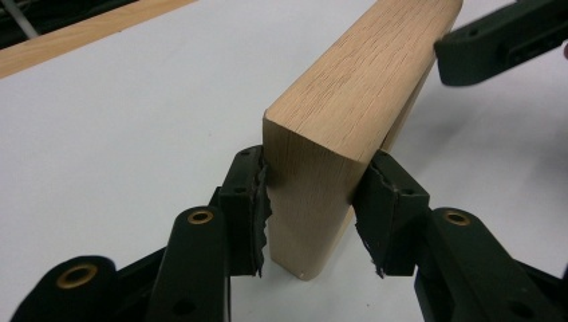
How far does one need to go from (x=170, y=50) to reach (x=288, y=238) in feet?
0.83

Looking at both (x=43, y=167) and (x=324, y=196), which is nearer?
(x=324, y=196)

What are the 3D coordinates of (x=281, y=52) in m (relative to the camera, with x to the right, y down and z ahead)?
(-0.001, -0.110, 0.296)

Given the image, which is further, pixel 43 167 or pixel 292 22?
pixel 292 22

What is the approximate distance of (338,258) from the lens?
0.17 meters

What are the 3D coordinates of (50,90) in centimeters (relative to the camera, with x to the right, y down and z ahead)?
(-20.8, -6.3, 25.8)

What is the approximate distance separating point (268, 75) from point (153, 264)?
0.764 ft

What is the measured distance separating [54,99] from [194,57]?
12.9 cm

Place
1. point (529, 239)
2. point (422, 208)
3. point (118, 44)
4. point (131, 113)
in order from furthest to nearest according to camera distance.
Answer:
1. point (118, 44)
2. point (131, 113)
3. point (529, 239)
4. point (422, 208)

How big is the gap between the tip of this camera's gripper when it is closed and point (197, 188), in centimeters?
11.5

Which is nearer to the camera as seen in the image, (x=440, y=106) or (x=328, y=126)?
(x=328, y=126)

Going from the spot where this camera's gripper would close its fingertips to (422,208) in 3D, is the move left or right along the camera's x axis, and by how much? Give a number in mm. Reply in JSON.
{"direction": "right", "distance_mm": 22}

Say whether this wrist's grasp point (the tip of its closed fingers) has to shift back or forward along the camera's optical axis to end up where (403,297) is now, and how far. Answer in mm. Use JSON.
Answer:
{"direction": "forward", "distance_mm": 49}

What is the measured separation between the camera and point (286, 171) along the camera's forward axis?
8.8 cm

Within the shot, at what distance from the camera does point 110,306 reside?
54 mm

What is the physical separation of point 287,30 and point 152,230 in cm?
25.0

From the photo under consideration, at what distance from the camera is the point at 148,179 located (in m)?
0.21

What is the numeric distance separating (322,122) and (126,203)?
0.17 meters

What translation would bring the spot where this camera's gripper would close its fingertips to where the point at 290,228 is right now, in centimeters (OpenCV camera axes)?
(-0.8, 2.1, 0.5)

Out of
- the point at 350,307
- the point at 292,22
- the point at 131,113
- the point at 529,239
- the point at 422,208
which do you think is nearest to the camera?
the point at 422,208

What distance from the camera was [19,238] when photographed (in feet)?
0.59

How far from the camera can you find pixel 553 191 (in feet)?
0.68

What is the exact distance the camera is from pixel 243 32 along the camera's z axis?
1.042ft

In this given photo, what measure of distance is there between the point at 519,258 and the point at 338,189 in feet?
0.56

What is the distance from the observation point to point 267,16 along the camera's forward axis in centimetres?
33.8

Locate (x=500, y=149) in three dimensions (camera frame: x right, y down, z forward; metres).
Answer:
(0.173, -0.009, 0.229)

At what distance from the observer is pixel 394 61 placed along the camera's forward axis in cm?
9.2
